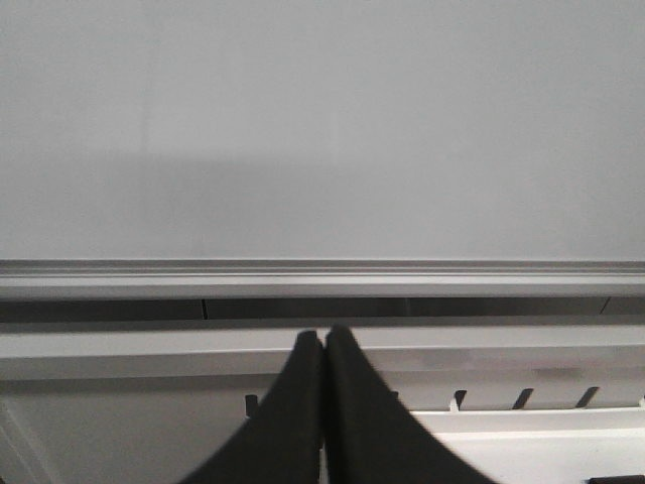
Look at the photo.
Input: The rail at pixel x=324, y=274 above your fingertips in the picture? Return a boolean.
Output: True
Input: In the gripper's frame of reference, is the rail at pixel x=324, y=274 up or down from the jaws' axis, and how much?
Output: Down by 0.024 m
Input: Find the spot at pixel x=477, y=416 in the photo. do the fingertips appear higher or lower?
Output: Higher
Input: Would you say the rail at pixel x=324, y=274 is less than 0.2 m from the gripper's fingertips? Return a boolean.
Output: True
